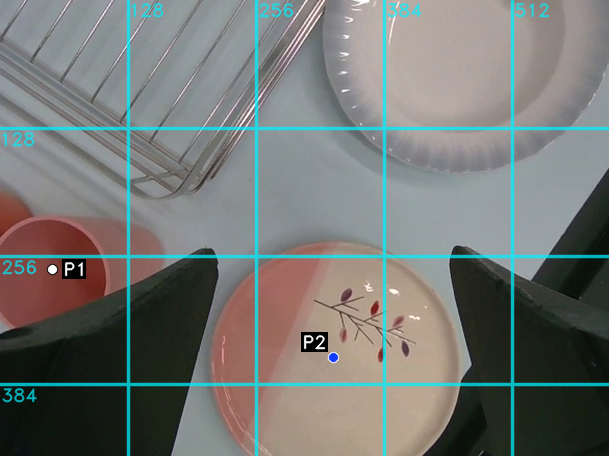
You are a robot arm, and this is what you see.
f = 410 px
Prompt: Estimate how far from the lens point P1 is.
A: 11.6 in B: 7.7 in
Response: A

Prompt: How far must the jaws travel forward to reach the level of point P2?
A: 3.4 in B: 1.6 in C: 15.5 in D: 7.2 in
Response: B

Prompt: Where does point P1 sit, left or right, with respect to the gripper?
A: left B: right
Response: A

